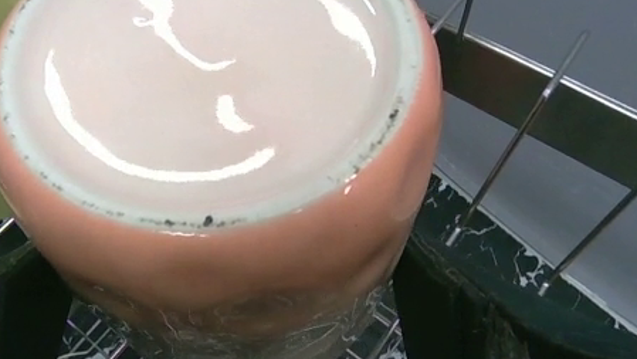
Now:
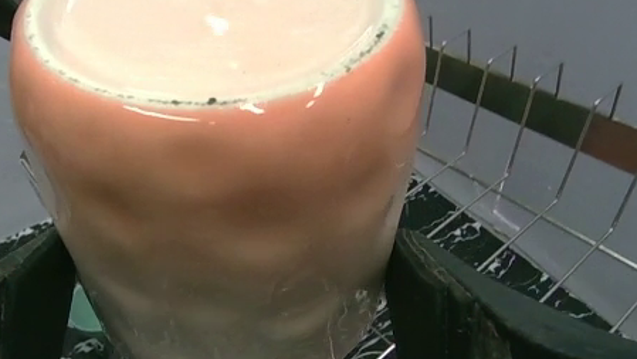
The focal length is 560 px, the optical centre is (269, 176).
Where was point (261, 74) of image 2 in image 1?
moved
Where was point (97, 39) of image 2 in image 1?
moved
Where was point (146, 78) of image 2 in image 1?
moved
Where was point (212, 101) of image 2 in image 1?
moved
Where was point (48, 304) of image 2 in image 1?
on the gripper
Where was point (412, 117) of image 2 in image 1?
moved
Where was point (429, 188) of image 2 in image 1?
hidden
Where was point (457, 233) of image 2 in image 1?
hidden
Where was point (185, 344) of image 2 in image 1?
moved
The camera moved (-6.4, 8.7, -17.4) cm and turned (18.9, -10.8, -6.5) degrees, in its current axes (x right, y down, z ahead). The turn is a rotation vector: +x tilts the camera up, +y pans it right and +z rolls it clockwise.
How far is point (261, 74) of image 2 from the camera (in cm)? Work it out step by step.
In image 1: it moved, so can't triangulate
Depth by eye: about 8.8 cm
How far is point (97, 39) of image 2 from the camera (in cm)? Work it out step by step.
In image 1: it moved, so can't triangulate
Depth by eye: about 9.7 cm
